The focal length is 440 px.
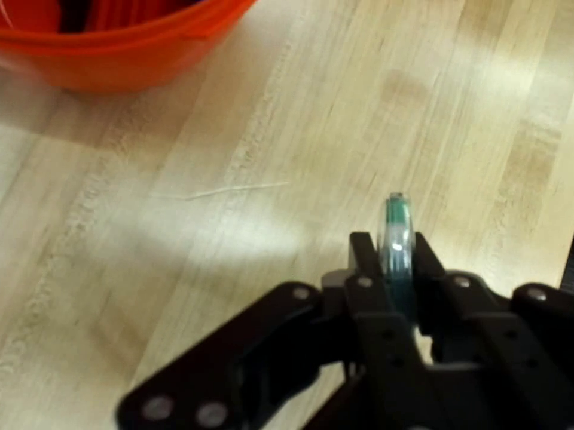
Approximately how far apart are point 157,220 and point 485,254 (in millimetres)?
162

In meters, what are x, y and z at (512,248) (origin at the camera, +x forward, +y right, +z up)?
(0.223, 0.118, -0.018)

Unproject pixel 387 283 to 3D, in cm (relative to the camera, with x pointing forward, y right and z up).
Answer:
(14.1, 3.3, -2.2)

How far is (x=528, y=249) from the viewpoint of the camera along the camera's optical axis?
0.735 feet

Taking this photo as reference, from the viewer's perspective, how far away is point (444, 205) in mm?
221

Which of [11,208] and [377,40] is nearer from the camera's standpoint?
[11,208]

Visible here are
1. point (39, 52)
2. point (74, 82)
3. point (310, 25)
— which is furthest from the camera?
point (310, 25)

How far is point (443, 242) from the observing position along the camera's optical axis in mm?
218

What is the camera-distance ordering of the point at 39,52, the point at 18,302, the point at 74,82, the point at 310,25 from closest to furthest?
the point at 39,52 → the point at 74,82 → the point at 18,302 → the point at 310,25

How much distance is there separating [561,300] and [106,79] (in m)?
0.154

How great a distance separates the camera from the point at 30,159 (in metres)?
0.195

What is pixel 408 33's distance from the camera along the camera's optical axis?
0.230 m

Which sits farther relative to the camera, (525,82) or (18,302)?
(525,82)

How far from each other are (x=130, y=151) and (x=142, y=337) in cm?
8.2

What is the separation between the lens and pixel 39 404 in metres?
0.184

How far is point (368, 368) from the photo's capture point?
8.5 centimetres

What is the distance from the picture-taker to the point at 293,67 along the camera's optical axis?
0.718ft

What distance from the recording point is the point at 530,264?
22.3 cm

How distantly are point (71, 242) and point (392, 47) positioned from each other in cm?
18.2

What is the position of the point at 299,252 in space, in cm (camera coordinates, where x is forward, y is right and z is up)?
(20.8, 0.6, -1.8)

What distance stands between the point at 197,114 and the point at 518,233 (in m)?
0.174

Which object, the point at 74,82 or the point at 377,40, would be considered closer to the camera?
the point at 74,82

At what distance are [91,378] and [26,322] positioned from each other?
0.035 meters
